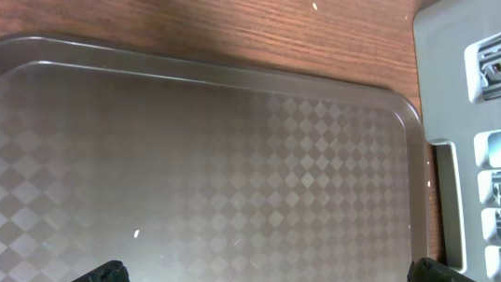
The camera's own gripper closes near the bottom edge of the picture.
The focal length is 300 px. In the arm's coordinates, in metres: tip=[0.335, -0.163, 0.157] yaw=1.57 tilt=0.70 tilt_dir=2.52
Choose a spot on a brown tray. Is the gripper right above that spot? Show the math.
Brown tray: at (224, 176)
Spot straight below the gripper: (175, 227)
Offset right in the picture ≈ 0.040 m
Offset up in the picture ≈ 0.043 m
Picture right, in the arm's axes = (cos(yaw), sin(yaw)) = (cos(1.57), sin(1.57)) = (0.001, 1.000)
Picture up, in the arm's axes = (-sin(yaw), cos(yaw)) = (-1.000, 0.001)
Move = offset right * picture right + offset up * picture up = 0.040 * (0.001, 1.000) + 0.043 * (-1.000, 0.001) = (-0.043, 0.040) m
Goal = tip + move = (0.335, -0.163) + (-0.043, 0.040) = (0.292, -0.123) m
Distance to move = sqrt((-0.043)^2 + 0.040^2) = 0.059 m
Lined up (within 0.02 m)? 0.059 >= 0.02, so no
